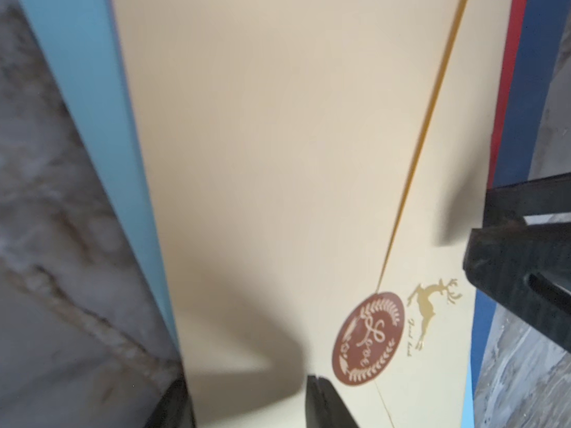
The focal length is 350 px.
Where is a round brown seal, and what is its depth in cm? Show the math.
Location: (370, 338)
Edges: (346, 384), (391, 293)
Apparent size = √((391 - 346)² + (384 - 293)²) = 102 px
Physical size ≈ 2.9 cm
Depth = focal length · physical size / apparent size = 350 · 2.9 / 102 = 10.0 cm
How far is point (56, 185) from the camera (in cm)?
7.0
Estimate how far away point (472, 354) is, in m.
0.15
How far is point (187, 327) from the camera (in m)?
0.08
